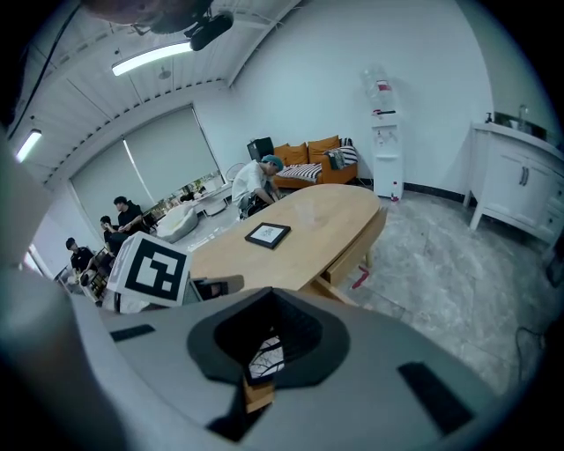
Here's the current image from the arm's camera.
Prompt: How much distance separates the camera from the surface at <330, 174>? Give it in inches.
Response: That's 49.5 in.

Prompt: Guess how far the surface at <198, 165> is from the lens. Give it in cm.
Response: Around 258.4 cm.

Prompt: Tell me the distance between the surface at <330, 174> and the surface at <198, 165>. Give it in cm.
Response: Close to 275.0 cm.

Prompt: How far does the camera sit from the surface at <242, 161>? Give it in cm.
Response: Looks like 292.0 cm.

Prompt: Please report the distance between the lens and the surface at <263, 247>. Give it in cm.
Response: The depth is 44.4 cm.

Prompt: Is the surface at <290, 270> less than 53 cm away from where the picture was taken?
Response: Yes

